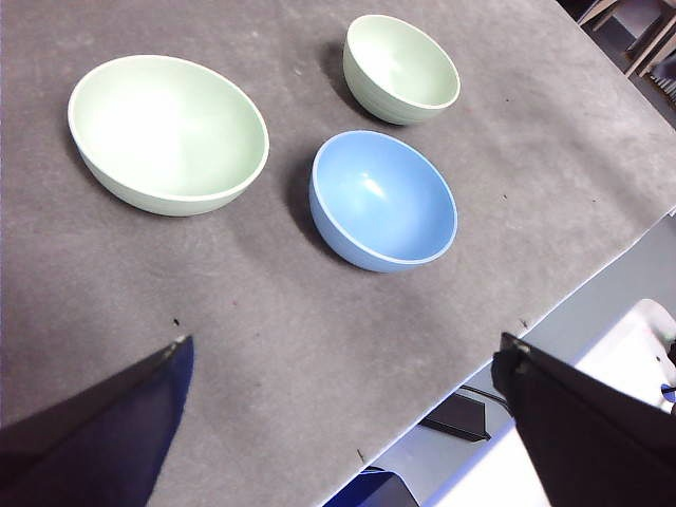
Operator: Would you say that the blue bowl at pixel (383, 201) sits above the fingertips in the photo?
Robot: Yes.
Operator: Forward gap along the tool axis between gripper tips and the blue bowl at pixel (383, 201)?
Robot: 33.6 cm.
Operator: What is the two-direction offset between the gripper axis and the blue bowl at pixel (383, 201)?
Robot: 3.7 cm to the right / 4.2 cm down.
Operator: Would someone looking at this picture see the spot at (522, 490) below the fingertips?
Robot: Yes.
